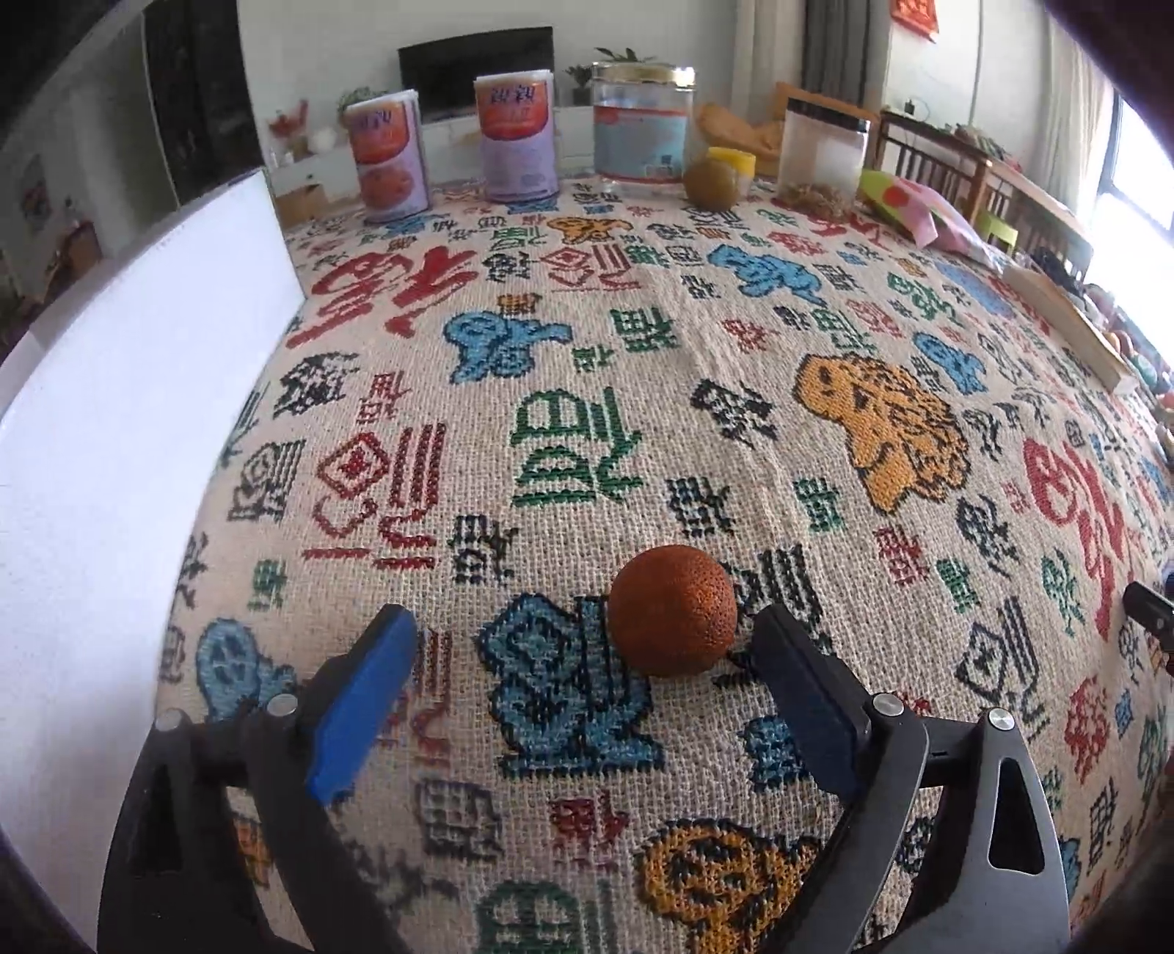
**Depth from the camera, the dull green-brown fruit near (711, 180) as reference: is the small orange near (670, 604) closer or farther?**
closer

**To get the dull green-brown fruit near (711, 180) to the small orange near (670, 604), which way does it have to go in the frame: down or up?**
down

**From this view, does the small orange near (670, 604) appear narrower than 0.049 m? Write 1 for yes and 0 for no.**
1

